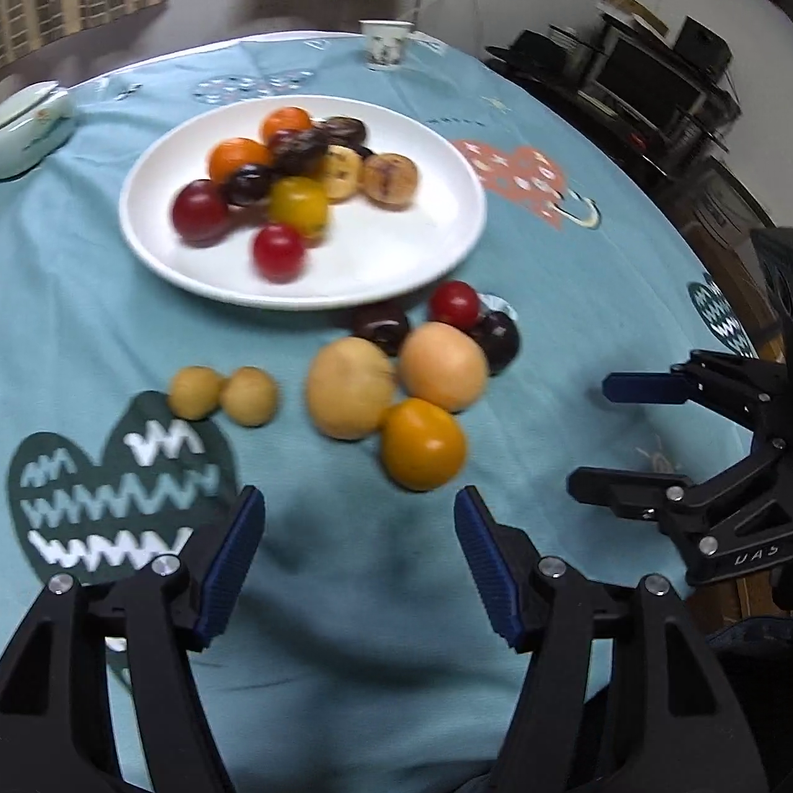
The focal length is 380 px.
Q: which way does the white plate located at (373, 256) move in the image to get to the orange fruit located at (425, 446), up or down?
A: Down.
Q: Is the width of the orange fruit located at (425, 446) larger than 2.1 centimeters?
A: Yes.
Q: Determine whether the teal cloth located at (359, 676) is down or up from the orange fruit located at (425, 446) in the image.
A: Down.
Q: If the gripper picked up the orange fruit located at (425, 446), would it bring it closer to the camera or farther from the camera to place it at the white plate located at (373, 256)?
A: Farther.
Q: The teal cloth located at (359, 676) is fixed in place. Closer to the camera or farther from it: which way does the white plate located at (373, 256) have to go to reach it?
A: Closer.
